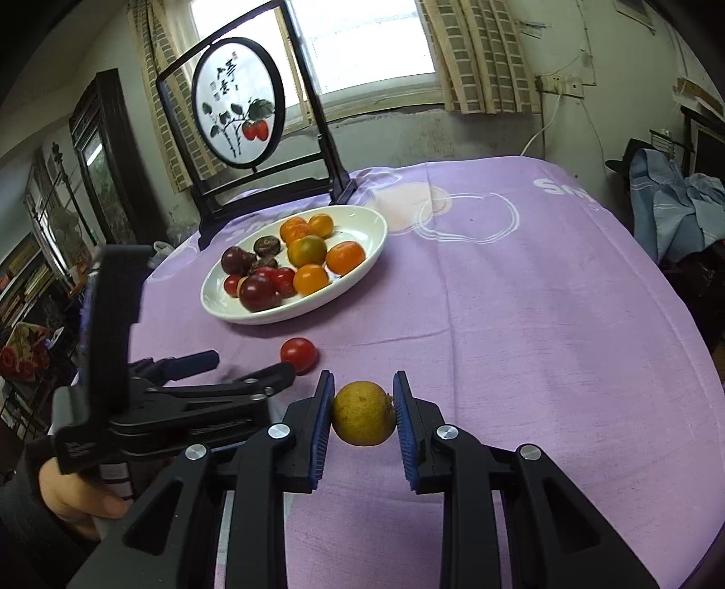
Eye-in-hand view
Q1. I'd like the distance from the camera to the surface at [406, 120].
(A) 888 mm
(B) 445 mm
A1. A

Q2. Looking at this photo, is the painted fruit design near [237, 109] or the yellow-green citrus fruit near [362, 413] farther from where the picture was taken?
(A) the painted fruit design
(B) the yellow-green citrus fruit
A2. A

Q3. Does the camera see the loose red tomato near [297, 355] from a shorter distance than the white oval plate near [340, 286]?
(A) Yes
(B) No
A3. A

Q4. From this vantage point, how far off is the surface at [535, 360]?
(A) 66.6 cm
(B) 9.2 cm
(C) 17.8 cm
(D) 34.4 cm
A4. C

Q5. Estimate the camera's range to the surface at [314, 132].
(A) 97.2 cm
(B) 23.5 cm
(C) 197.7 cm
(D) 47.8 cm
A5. A

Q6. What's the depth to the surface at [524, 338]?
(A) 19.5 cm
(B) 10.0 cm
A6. A

